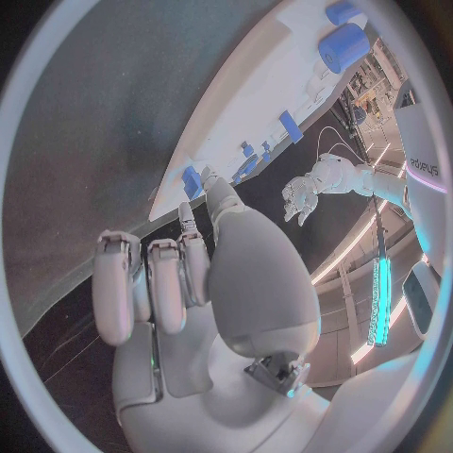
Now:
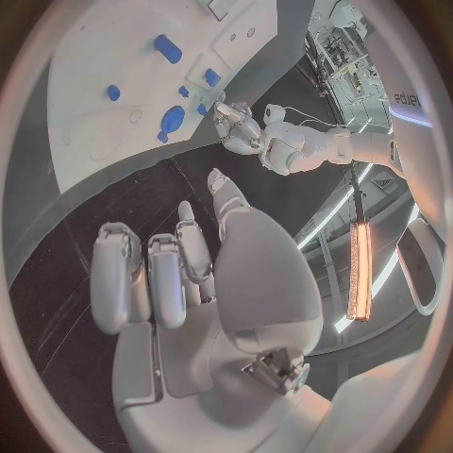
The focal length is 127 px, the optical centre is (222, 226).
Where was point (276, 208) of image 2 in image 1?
[303, 239]
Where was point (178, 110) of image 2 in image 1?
[254, 159]
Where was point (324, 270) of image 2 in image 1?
[342, 301]
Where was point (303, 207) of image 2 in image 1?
[327, 239]
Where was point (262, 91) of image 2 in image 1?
[302, 132]
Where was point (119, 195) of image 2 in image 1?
hidden
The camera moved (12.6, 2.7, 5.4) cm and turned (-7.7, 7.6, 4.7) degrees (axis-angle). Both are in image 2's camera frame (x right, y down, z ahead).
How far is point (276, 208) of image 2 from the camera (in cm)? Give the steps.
In image 1: (303, 239)
Lens distortion: too large to triangulate
Depth by eye ~ 114.1 cm
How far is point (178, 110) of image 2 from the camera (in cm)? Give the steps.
In image 1: (254, 159)
Lens distortion: too large to triangulate
Depth by eye ~ 22.7 cm
